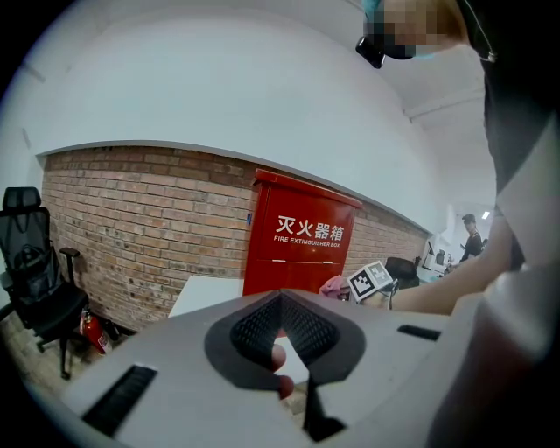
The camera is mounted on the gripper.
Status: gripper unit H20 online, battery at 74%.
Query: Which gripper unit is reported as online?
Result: The gripper unit online is H20.
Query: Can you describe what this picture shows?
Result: A fisheye view from a gripper over a pale table shows a red fire extinguisher box by a brick wall, an office chair on the left, and a person leaning in on the right.
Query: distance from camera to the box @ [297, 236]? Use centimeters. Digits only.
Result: 36.0
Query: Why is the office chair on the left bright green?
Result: It isn't green; it's black.
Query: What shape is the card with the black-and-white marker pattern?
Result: The marker card is square.
